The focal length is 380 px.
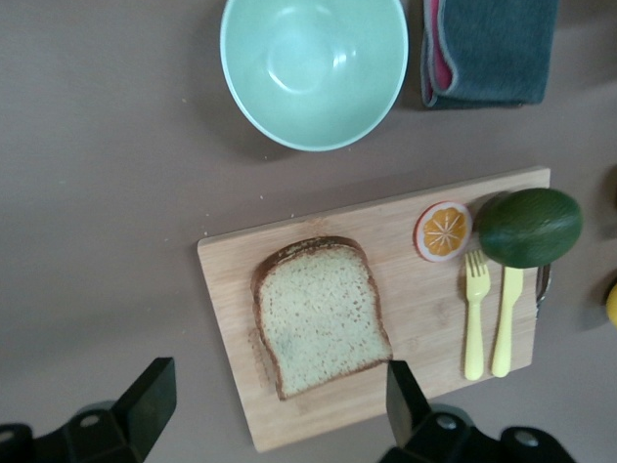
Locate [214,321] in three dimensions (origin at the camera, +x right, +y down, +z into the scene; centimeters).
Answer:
(-8.5, 8.2, 34.2)

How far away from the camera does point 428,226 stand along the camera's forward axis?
0.338 m

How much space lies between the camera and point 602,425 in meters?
0.538

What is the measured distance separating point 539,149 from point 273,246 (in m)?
0.271

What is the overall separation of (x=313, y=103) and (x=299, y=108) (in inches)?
0.46

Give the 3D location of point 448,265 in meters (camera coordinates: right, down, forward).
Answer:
(0.134, 0.033, 0.363)

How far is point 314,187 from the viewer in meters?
0.322

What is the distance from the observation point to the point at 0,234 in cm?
27.7

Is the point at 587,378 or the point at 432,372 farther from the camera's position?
the point at 587,378

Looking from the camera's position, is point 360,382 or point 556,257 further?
point 360,382

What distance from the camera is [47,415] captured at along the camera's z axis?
33.2cm

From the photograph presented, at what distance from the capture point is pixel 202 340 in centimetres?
34.5

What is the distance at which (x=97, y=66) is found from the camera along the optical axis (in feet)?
0.842

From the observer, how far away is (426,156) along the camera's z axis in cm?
33.6

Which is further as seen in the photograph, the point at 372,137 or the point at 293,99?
the point at 372,137

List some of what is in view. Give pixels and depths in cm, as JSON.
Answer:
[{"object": "mint bowl", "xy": [315, 64], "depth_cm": 27.7}, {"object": "avocado", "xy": [531, 226], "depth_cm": 30.1}, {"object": "orange slice", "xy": [443, 232], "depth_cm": 34.3}, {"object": "folded dark cloth", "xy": [488, 47], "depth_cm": 29.3}]

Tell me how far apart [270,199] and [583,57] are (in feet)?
1.018

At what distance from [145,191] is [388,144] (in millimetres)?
202
